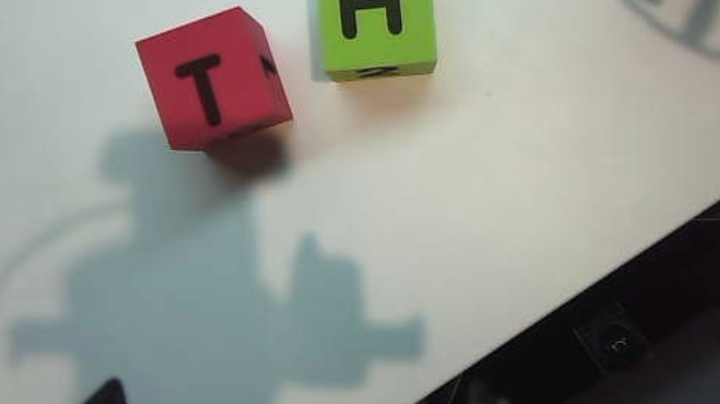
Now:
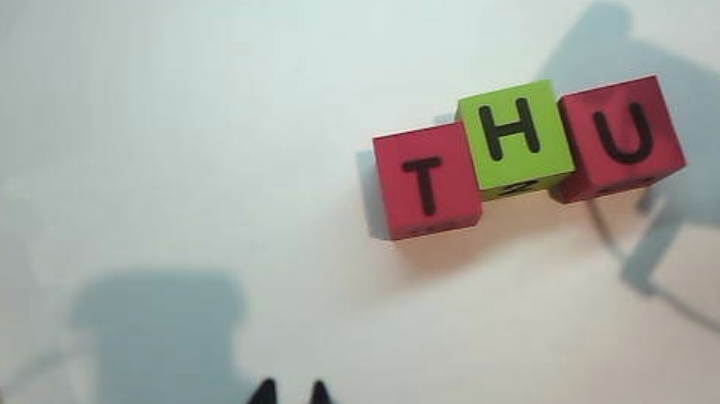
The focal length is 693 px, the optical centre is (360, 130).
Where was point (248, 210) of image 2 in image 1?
[37, 145]
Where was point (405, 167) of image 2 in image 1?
[179, 72]
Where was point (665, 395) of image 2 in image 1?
[517, 261]
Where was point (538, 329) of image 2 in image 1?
[377, 217]
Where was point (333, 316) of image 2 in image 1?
[154, 244]
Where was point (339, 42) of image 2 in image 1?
out of view
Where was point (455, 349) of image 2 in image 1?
[292, 255]
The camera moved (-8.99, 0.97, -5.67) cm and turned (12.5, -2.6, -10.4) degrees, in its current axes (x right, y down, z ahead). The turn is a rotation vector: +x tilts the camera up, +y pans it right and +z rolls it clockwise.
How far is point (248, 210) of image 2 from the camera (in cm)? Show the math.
Same point in image 1: (37, 145)
Lens distortion: small
With the camera's turn undone = (37, 145) rotated by (-12.5, 2.6, 10.4) degrees = (57, 240)
Shift in x = 57 - 248 = -191 px
Pixels from centre = 57 - 360 = -303 px
Depth = (focal length * move right - pixels from centre * move ahead) / shift = (693 * (-8.99) - (-303) * (-5.67)) / (-191) = (-6230.07 - 1718.01) / (-191) = -7948.08 / (-191) = 41.6 cm
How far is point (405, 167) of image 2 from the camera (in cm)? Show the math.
Same point in image 1: (179, 72)
Lens distortion: small
With the camera's turn undone = (179, 72) rotated by (-12.5, 2.6, 10.4) degrees = (212, 194)
Shift in x = 212 - 405 = -193 px
Pixels from centre = 212 - 360 = -148 px
Depth = (focal length * move right - pixels from centre * move ahead) / shift = (693 * (-8.99) - (-148) * (-5.67)) / (-193) = (-6230.07 - 839.16) / (-193) = -7069.23 / (-193) = 36.6 cm
